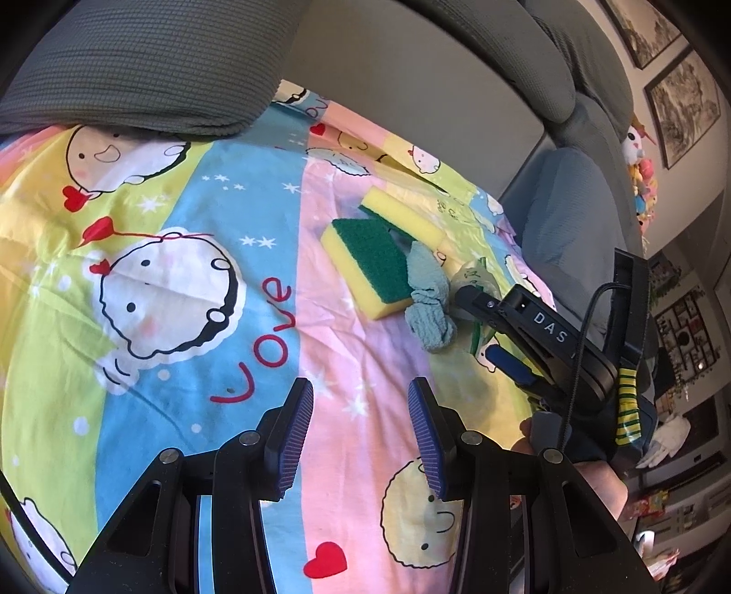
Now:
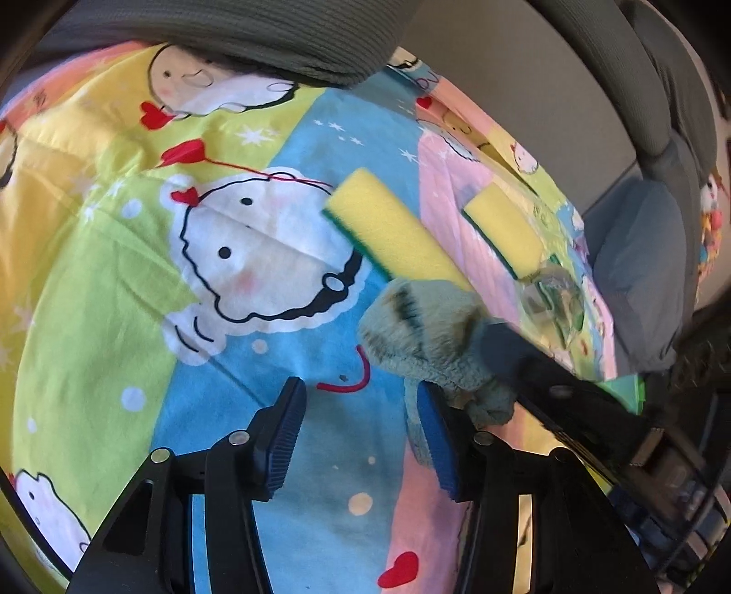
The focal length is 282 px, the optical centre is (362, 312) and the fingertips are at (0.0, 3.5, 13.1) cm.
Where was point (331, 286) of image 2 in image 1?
[214, 318]
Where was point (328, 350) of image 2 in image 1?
[216, 370]
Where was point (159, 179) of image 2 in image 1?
[81, 256]
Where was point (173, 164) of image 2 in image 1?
[90, 242]
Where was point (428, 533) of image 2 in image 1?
[346, 523]
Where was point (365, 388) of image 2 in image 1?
[251, 397]
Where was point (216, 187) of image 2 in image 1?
[122, 256]
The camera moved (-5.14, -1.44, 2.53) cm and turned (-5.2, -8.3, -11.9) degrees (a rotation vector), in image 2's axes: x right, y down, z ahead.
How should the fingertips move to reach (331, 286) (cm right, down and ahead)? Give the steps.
Match in image 1: (214, 318)
Lens distortion: too large to triangulate
Depth by eye ≈ 14.8 cm
Right of the camera = (x - centre x) * depth / focal length = (331 - 362) * 14.8 / 282 = -1.6 cm
Down from the camera = (y - centre y) * depth / focal length = (286 - 312) * 14.8 / 282 = -1.4 cm
Offset = (right, down, depth) - fingertips = (-1.6, -1.4, 14.8) - (0.0, 3.5, 13.1) = (-1.6, -4.9, 1.7) cm
Between the fingers? no
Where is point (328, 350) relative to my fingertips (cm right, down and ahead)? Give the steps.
Match in image 1: (216, 370)
Lens distortion: too large to triangulate
Depth by eye ≈ 13.6 cm
Right of the camera = (x - centre x) * depth / focal length = (328 - 362) * 13.6 / 282 = -1.6 cm
Down from the camera = (y - centre y) * depth / focal length = (350 - 312) * 13.6 / 282 = 1.8 cm
Offset = (right, down, depth) - fingertips = (-1.6, 1.8, 13.6) - (0.0, 3.5, 13.1) = (-1.6, -1.7, 0.5) cm
Between the fingers? maybe
